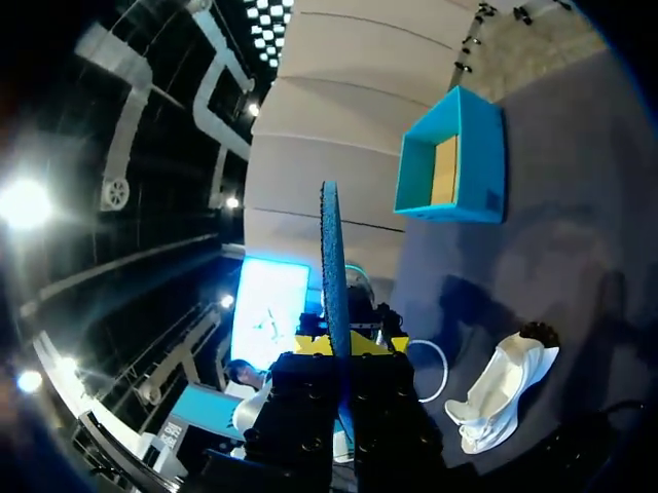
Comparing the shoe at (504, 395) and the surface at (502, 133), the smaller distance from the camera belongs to the shoe at (504, 395).
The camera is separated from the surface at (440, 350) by 0.54m.
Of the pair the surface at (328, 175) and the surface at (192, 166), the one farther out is the surface at (192, 166).
